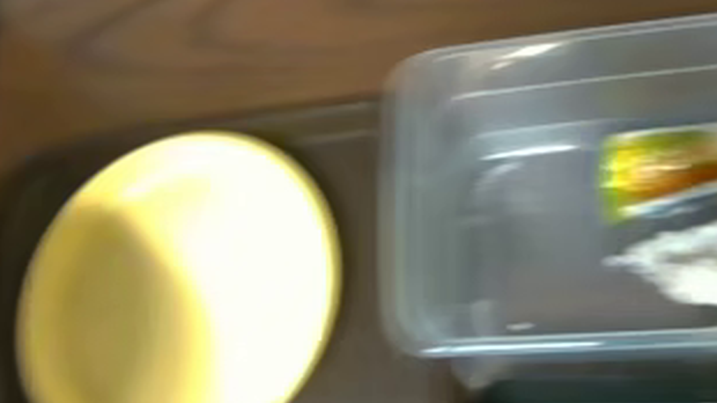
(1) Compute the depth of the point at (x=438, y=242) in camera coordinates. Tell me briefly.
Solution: I'd estimate 34.0 centimetres.
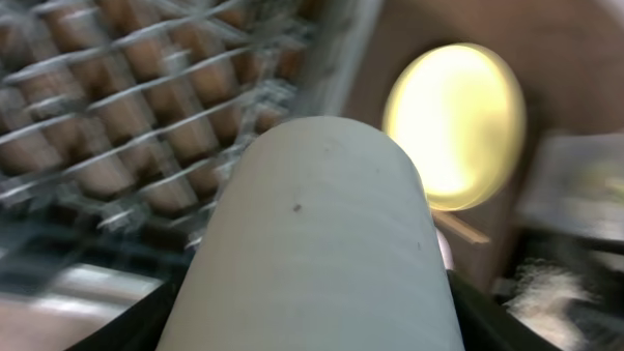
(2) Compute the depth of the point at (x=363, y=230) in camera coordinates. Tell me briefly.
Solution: I'd estimate 7.5 centimetres.
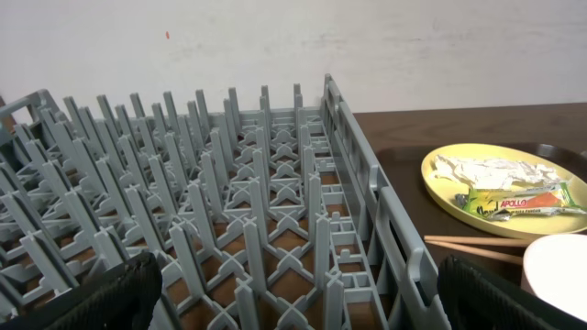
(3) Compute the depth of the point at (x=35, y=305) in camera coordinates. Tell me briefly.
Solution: I'd estimate 26.5 centimetres.
